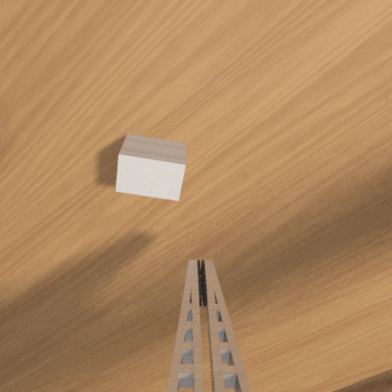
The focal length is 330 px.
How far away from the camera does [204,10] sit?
0.160 meters

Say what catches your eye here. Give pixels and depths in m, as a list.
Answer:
- block (151, 167): 0.168 m

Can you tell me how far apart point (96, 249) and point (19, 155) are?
81mm

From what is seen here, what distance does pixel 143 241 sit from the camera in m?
0.230

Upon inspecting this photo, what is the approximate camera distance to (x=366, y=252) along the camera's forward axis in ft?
0.787

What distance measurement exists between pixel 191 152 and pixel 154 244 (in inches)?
2.90

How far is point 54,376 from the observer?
310 millimetres

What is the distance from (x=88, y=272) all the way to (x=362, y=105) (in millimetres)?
209

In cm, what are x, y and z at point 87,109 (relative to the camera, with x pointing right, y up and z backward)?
(-6.0, 4.8, -18.1)

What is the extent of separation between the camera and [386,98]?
18.5 centimetres

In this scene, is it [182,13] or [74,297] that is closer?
[182,13]

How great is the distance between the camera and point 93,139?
190 millimetres

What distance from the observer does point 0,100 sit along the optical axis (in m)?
0.177

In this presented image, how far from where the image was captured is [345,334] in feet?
0.940

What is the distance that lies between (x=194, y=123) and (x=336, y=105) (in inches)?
3.08

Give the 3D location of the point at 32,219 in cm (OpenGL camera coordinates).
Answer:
(-11.0, -1.6, -21.8)
